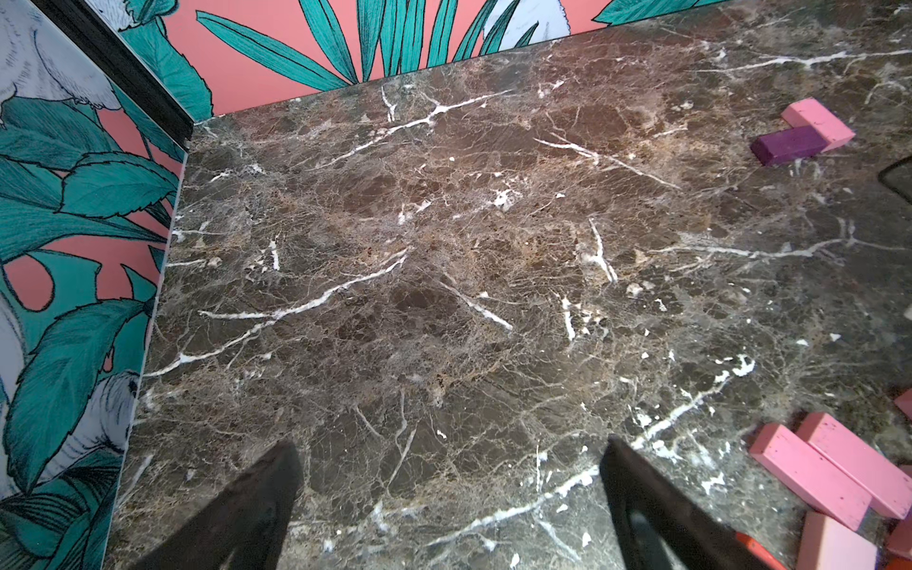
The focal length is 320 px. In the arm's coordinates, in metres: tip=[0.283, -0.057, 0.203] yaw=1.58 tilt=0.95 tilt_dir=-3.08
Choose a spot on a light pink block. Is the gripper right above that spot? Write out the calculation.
Light pink block: at (828, 436)
Spot straight below the gripper: (467, 454)
Gap right in the picture ~ 0.266 m
Gap up in the picture ~ 0.009 m
Picture right, in the arm's axes = (cos(yaw), sin(yaw)) = (cos(1.58), sin(1.58)) = (-0.009, 1.000)
Picture up, in the arm's axes = (-sin(yaw), cos(yaw)) = (-1.000, -0.009)
Move = gap right * picture right + gap up * picture up = 0.266 * (-0.009, 1.000) + 0.009 * (-1.000, -0.009) = (-0.011, 0.266) m
Target = tip + move = (0.283, -0.057) + (-0.011, 0.266) = (0.272, 0.209) m
Length of the move = sqrt((-0.011)**2 + 0.266**2) = 0.266 m
Lined up (within 0.02 m)? 0.266 >= 0.02, so no
